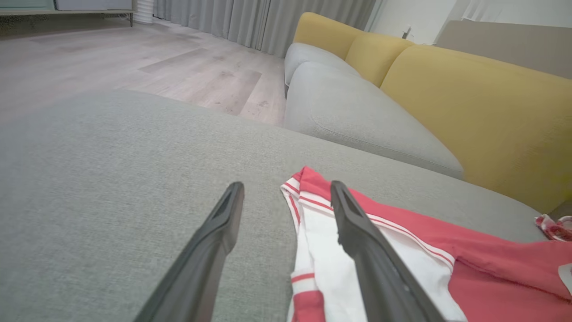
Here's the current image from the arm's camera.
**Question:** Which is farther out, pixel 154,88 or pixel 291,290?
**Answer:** pixel 154,88

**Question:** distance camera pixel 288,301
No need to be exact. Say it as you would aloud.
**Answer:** sixteen centimetres

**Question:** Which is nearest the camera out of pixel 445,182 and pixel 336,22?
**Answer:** pixel 445,182

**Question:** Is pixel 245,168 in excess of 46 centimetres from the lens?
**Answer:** no

